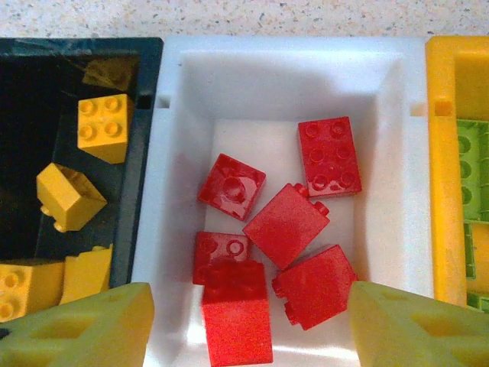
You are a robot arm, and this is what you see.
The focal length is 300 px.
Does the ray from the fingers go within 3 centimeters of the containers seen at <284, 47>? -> No.
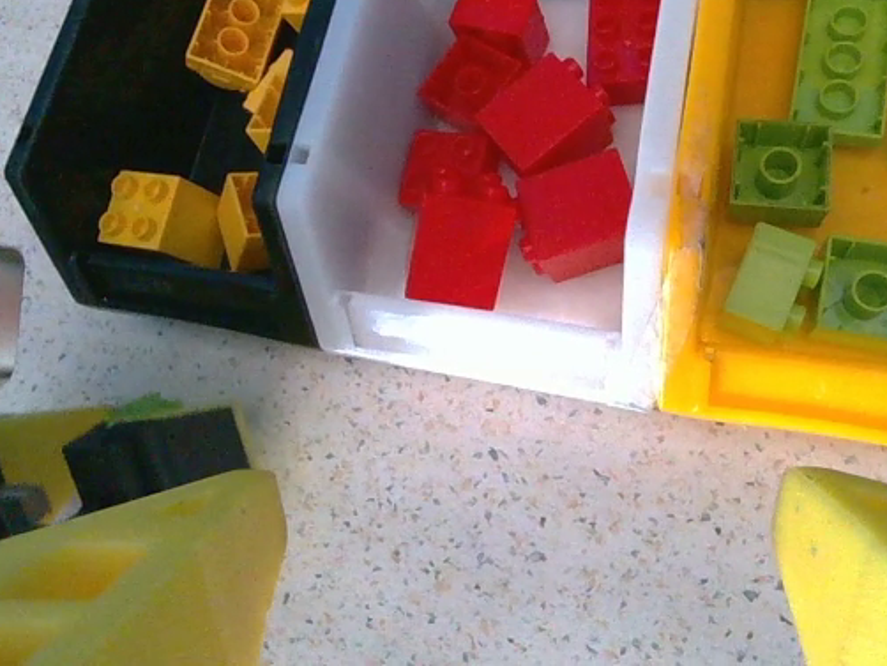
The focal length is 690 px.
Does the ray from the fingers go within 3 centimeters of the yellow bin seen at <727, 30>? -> No.
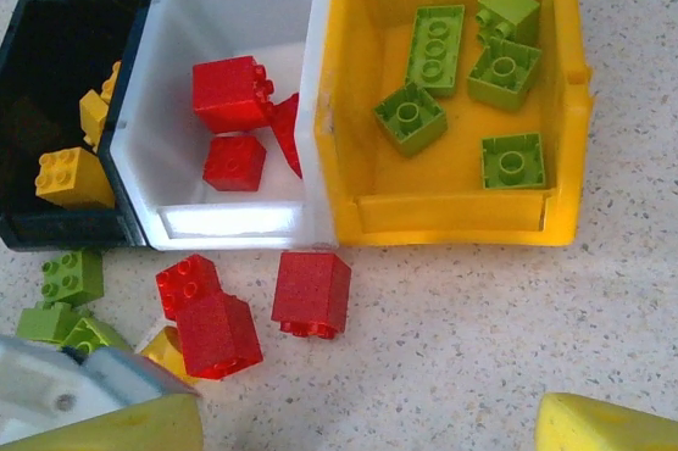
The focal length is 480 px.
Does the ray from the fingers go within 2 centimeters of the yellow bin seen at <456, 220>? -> No.
